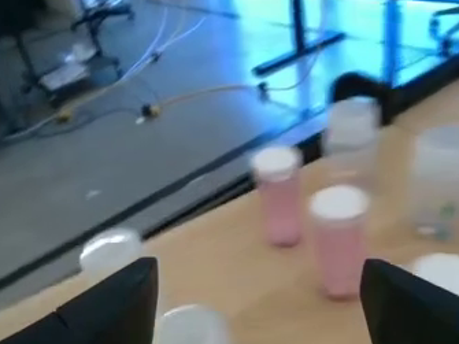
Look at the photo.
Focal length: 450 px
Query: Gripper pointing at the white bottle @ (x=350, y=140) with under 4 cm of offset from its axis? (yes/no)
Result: No
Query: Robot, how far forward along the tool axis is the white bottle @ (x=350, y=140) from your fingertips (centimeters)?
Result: 18.6
